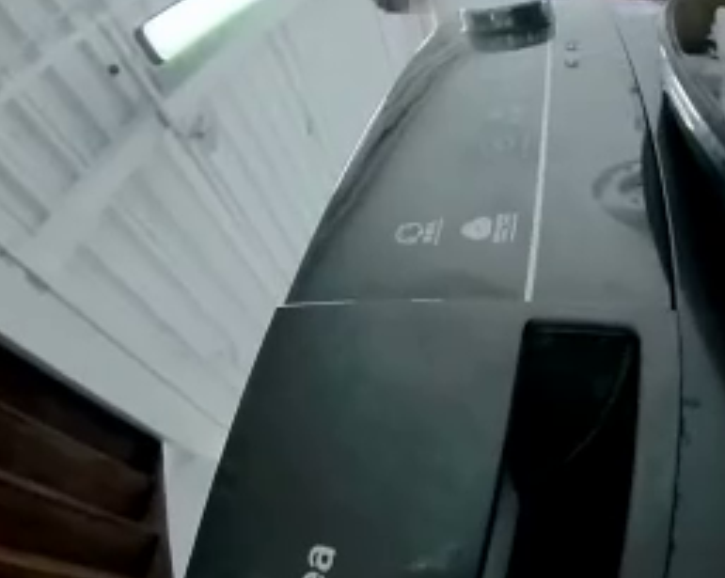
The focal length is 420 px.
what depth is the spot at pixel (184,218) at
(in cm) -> 245.5 centimetres.
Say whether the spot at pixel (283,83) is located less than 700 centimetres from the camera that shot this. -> Yep.
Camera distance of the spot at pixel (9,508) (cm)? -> 106.4 centimetres.
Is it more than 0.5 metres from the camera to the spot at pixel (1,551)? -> Yep.
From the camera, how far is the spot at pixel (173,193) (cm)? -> 238.2 centimetres.
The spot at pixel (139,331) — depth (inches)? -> 83.3 inches.
